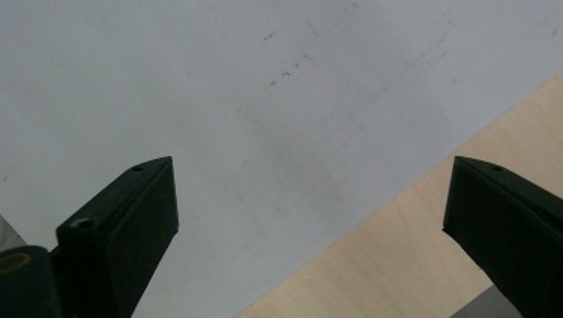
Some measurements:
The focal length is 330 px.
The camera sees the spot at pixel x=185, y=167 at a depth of 23 centimeters.
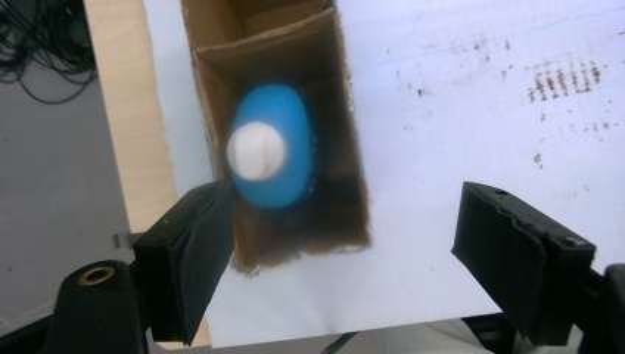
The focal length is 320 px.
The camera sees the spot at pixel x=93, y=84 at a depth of 112 centimeters.
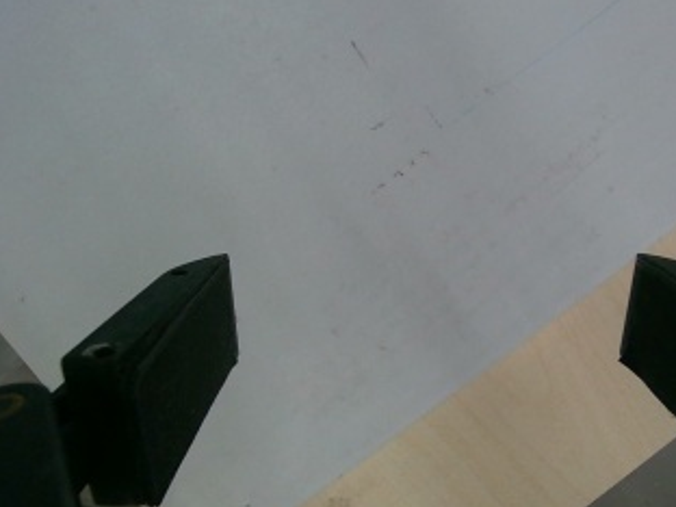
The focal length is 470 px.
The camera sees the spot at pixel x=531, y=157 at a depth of 25 centimeters.
